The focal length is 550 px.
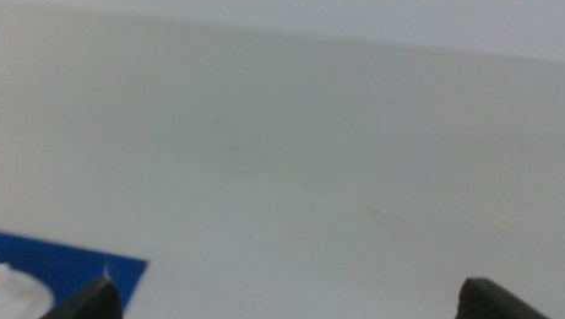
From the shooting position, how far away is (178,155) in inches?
19.27

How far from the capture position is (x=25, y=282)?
384 mm

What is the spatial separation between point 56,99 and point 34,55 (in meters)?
0.08

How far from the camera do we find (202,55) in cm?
58.9

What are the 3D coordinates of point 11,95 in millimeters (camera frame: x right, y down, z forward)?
(-271, -64, 547)

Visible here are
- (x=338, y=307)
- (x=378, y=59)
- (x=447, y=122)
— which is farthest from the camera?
(x=378, y=59)

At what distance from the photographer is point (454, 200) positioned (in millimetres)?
454

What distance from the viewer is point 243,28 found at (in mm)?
624

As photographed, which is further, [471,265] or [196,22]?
[196,22]

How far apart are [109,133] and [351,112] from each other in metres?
0.23

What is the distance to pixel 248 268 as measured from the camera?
409mm

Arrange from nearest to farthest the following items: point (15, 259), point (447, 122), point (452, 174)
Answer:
point (15, 259) → point (452, 174) → point (447, 122)

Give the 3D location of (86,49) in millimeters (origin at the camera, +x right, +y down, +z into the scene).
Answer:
(-212, -119, 595)

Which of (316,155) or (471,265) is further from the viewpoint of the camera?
(316,155)

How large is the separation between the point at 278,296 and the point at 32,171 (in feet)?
0.81

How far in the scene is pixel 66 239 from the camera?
0.43 metres

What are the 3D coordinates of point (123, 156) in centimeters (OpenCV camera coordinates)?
(-14.2, -0.3, 48.9)

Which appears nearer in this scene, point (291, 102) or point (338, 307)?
point (338, 307)

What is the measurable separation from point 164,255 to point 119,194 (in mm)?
77

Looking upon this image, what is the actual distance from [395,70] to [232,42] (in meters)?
0.18

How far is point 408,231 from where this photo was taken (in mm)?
434

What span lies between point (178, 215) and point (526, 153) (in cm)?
30.3

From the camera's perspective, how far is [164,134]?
508 mm
